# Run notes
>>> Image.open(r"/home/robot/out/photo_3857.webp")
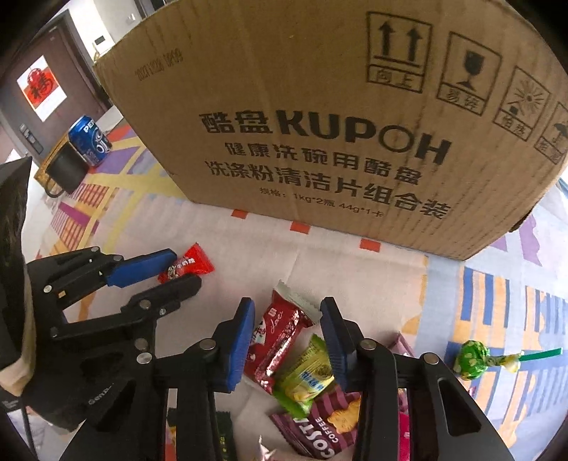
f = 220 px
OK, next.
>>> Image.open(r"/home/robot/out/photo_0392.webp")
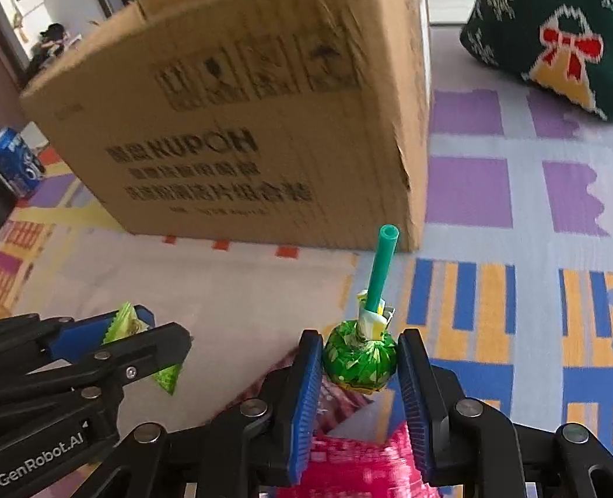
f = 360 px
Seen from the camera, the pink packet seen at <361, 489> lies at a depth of 10.9cm.
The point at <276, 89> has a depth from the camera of 11.8cm.
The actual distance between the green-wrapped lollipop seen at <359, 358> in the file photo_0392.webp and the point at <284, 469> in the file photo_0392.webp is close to 4.6cm.
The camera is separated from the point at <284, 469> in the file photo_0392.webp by 6.3cm.
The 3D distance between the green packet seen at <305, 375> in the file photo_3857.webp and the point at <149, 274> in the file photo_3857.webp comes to 12.7cm.
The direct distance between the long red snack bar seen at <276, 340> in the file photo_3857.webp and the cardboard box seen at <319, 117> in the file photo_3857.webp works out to 10.5cm.
